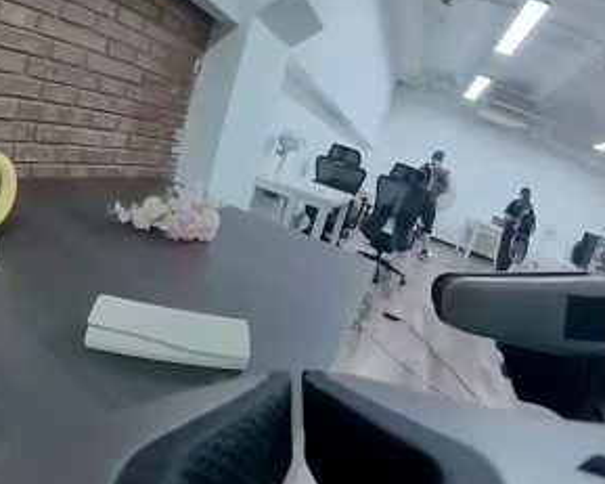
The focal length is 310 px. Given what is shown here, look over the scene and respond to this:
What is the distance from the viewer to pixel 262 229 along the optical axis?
83.5cm

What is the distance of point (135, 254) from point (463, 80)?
5.539 m

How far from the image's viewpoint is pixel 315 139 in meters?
3.086

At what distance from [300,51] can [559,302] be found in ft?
6.586

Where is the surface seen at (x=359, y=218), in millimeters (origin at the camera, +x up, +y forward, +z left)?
(257, 3519, -637)

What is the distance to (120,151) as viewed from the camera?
1.014 metres

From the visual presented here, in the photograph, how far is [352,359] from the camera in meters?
1.733

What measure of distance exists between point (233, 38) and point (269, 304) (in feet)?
3.855

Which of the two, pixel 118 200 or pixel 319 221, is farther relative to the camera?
pixel 319 221

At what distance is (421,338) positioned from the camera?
7.328 ft

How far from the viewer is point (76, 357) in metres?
0.248

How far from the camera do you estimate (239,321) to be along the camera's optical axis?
34.6 cm

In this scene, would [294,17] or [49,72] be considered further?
[294,17]

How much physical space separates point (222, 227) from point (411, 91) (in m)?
5.018

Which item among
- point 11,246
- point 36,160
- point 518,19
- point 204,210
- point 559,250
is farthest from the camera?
point 559,250

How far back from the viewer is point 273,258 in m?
0.656

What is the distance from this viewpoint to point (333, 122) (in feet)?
11.245

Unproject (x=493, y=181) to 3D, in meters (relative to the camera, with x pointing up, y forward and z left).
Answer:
(0.939, 4.592, -3.053)

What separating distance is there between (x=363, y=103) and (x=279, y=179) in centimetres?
215.2

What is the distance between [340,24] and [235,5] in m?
1.450

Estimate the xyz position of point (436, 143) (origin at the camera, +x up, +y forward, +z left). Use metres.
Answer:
(1.555, 4.712, -2.153)

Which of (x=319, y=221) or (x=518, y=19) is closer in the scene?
(x=319, y=221)

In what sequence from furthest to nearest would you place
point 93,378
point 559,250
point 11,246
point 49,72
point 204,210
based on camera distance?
point 559,250
point 49,72
point 204,210
point 11,246
point 93,378
